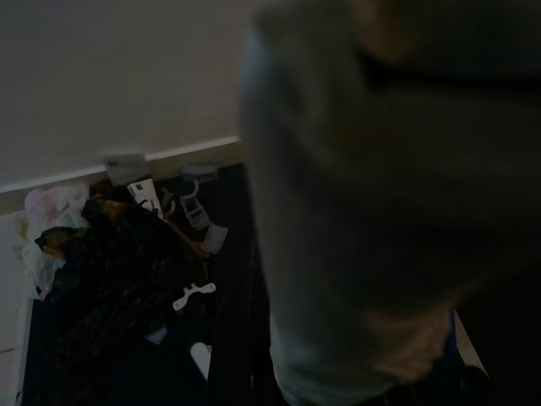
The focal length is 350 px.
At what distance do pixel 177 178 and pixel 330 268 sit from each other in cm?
74.2

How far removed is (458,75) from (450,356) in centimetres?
69.9

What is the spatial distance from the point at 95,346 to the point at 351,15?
26.65 inches

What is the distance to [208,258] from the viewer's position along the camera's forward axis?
68.2 centimetres

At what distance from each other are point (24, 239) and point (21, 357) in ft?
0.74

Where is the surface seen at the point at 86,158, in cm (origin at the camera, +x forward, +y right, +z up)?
(66.7, -36.7, 8.4)

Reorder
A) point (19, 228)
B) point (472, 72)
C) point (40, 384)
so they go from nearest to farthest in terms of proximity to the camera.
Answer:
1. point (472, 72)
2. point (40, 384)
3. point (19, 228)

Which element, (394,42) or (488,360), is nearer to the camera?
(394,42)

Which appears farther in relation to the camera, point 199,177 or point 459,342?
point 199,177

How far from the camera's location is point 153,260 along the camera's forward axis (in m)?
0.61

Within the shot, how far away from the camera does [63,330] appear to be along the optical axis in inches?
23.65

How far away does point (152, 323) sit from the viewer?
0.61 meters

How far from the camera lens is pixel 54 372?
1.936ft

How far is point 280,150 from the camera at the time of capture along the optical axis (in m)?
0.05

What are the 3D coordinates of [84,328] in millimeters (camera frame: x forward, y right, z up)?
(590, -330, -219)

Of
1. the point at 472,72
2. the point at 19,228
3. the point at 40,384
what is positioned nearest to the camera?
the point at 472,72

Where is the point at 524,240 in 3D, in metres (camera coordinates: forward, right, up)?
(0.048, 0.035, -0.005)

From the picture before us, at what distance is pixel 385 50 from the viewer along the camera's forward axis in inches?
1.87

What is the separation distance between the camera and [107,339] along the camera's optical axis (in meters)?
0.58

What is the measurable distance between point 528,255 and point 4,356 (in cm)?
81.4

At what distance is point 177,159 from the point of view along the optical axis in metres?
0.72

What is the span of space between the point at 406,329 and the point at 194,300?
620mm

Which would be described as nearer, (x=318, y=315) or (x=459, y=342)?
(x=318, y=315)
